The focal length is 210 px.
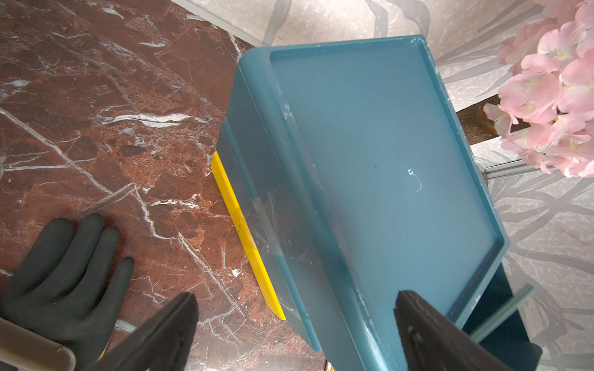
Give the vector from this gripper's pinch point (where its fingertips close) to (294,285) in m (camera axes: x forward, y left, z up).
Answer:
(0.081, 0.001, -0.030)

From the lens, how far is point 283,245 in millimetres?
161

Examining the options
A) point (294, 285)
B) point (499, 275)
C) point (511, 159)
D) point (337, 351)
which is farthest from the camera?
point (511, 159)

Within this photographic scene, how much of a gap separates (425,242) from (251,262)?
0.208 metres

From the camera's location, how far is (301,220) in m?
0.117

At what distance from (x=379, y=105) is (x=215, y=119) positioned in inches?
10.12

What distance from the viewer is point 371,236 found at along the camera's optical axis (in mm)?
129

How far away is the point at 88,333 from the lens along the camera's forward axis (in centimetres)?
20.5

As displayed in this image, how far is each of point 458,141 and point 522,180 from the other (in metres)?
0.725

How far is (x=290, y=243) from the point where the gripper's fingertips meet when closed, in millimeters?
51

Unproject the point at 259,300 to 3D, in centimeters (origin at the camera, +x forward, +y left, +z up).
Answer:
(30.4, 5.3, -15.9)

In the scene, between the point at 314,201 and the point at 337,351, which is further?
the point at 337,351

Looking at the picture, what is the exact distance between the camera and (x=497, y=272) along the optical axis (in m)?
0.214

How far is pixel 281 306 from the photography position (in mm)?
233

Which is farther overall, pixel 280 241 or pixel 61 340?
pixel 61 340

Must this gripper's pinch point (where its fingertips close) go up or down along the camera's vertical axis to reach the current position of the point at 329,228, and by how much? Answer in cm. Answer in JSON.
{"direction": "up", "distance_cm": 2.8}

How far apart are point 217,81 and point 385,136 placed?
0.297 metres

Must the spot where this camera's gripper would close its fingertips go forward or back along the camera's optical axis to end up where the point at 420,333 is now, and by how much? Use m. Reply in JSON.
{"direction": "back", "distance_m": 0.019}

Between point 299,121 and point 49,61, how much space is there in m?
0.344

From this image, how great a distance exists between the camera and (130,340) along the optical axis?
0.217 feet

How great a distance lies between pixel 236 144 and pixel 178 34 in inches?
10.91

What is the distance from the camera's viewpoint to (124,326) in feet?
0.773

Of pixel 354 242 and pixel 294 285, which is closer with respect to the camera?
pixel 354 242

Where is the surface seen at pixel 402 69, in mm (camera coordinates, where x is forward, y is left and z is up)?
(176, -90, 91)

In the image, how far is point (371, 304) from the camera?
0.374ft

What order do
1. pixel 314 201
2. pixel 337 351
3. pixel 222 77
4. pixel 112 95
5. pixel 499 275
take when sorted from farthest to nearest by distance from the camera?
pixel 222 77 → pixel 112 95 → pixel 499 275 → pixel 337 351 → pixel 314 201

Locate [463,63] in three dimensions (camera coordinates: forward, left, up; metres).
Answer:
(0.398, -0.322, 0.217)
